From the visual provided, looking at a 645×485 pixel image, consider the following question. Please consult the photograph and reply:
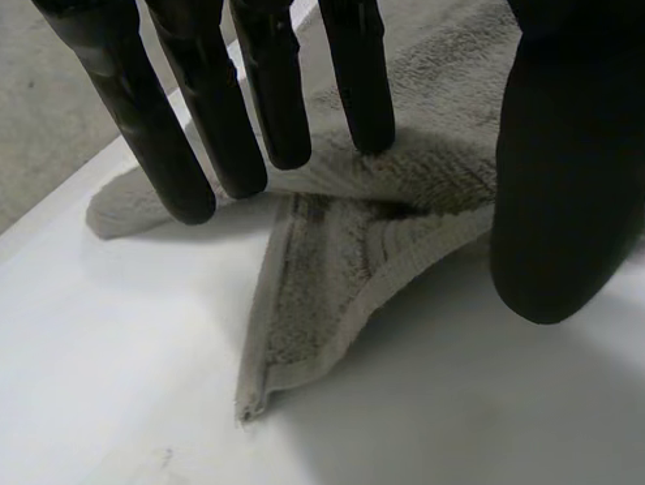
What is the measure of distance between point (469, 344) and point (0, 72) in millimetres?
640

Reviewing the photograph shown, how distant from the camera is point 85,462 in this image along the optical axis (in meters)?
0.188

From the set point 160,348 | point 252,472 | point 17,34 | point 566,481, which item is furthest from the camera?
point 17,34

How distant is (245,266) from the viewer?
225 millimetres

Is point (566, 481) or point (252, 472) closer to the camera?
point (566, 481)

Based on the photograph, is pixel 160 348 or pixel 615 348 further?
pixel 160 348

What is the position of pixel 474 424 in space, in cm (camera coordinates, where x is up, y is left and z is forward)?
(-4.4, -3.7, 12.0)

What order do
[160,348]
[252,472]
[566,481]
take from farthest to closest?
[160,348]
[252,472]
[566,481]

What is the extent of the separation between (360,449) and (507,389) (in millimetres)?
40

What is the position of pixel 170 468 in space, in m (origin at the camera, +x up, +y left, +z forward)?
(-0.071, 0.047, 0.159)

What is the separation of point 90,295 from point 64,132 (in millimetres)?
405

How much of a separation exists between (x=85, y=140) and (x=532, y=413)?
650 millimetres

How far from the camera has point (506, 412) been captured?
119 mm

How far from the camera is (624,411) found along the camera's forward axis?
0.360 ft

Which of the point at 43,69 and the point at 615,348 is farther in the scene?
the point at 43,69

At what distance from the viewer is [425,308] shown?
0.500 feet

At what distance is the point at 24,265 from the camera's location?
0.452 metres

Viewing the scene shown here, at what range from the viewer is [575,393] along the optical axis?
117mm

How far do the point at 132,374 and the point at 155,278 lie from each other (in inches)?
2.66

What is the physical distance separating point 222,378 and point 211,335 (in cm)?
2.6

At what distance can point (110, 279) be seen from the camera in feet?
1.004

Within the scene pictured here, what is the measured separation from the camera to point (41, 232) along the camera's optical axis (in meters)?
0.508

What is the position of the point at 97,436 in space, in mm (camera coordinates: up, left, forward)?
(-74, 85, 196)
